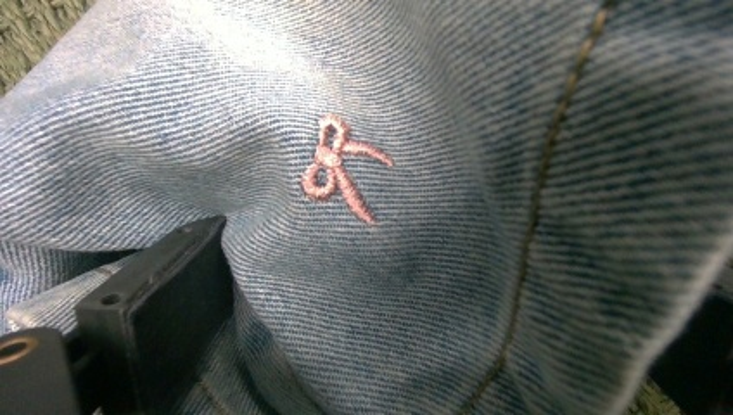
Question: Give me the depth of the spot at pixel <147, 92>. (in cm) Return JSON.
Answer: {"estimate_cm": 7.1}

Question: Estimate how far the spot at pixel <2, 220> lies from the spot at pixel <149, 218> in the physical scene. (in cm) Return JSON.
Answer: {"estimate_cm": 2.4}

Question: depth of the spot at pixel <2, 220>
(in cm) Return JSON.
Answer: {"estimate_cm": 7.1}

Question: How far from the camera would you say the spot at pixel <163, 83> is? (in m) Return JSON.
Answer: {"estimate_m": 0.071}

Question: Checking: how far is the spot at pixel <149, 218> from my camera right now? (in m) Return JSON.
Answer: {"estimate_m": 0.081}

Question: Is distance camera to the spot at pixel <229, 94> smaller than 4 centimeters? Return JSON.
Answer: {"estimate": false}

